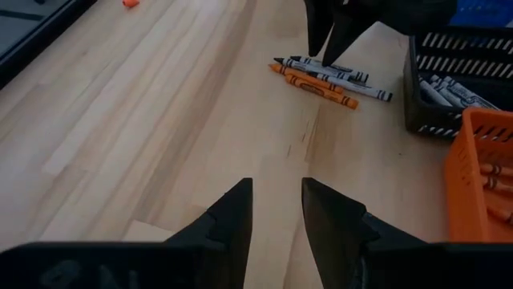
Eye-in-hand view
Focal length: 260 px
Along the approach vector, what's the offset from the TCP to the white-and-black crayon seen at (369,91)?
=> It's 18.1 centimetres.
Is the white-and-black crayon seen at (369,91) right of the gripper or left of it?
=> Right for the white-and-black crayon seen at (369,91).
